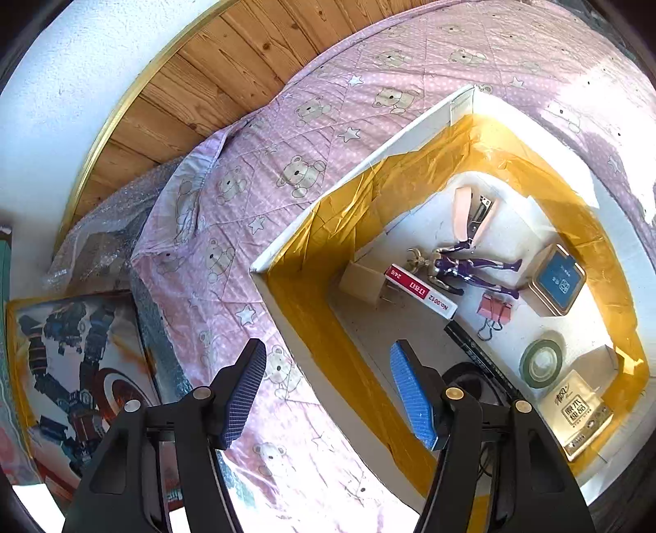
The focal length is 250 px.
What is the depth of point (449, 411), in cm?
6.7
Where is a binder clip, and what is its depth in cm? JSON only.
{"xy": [494, 309], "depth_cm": 19.3}
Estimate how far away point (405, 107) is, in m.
0.27
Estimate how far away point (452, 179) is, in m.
0.23
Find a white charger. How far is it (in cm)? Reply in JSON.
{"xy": [361, 282], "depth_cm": 24.2}
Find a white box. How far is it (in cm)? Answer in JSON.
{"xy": [410, 137], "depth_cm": 14.6}
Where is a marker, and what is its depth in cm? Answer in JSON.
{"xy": [479, 356], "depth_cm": 19.0}
